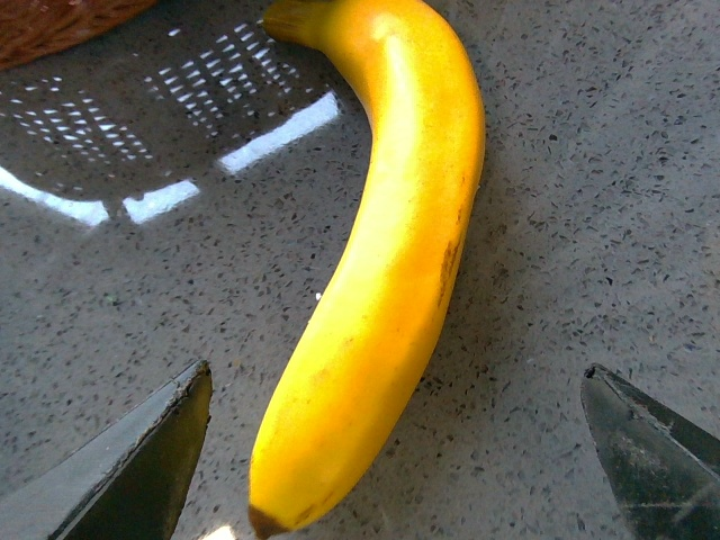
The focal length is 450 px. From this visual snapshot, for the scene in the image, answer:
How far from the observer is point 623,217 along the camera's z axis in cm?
15.5

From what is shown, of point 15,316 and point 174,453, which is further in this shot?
point 15,316

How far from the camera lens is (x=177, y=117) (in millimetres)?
185

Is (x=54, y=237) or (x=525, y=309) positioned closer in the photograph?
(x=525, y=309)

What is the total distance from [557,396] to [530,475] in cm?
2.6

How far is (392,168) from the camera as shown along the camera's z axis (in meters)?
0.130

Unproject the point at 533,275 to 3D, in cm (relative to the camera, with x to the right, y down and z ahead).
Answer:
(6.0, 0.0, 15.4)

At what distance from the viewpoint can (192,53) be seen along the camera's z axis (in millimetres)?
192

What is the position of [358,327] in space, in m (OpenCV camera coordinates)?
(0.000, 0.014, 0.120)

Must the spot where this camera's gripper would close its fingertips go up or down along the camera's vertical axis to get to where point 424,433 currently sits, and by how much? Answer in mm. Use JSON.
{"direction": "down", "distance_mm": 29}

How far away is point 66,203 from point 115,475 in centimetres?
15.7

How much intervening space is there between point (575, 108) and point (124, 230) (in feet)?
0.591

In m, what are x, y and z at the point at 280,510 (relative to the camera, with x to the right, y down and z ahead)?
(-0.022, 0.064, 0.122)

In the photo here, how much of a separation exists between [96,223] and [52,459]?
90 mm

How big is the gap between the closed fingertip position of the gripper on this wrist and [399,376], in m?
0.021

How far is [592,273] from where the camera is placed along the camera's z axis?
0.151 meters

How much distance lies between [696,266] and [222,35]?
204mm

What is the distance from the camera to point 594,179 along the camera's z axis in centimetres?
15.9

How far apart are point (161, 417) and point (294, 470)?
53 mm

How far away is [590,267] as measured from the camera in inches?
5.99

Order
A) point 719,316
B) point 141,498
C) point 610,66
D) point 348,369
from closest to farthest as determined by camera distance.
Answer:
point 141,498, point 348,369, point 719,316, point 610,66

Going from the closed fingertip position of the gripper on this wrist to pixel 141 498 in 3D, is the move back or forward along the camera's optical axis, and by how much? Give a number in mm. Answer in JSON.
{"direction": "back", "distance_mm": 28}

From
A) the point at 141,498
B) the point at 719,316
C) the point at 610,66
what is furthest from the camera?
the point at 610,66

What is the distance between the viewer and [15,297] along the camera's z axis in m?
0.176

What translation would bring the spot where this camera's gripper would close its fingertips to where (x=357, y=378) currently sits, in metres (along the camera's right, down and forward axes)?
(-0.009, 0.005, 0.018)

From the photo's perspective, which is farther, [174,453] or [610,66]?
[610,66]

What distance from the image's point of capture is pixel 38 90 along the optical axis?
19.6 centimetres
